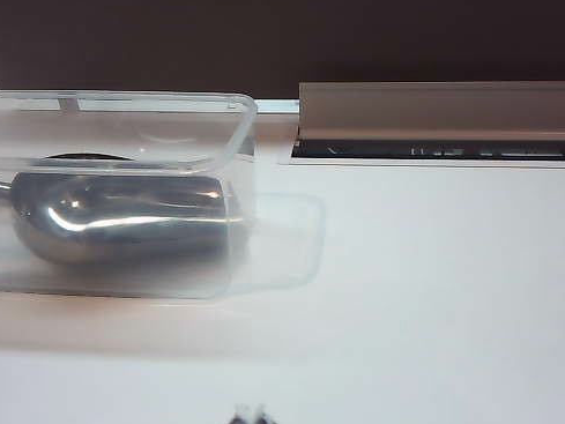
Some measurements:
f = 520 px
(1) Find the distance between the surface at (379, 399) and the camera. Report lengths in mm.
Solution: 277
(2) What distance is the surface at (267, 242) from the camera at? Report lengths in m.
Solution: 0.420
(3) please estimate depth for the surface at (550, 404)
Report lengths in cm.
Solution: 26.7
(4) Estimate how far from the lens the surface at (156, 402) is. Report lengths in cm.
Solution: 28.5
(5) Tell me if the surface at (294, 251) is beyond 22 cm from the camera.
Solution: yes
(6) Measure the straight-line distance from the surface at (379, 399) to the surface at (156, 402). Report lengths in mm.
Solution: 120
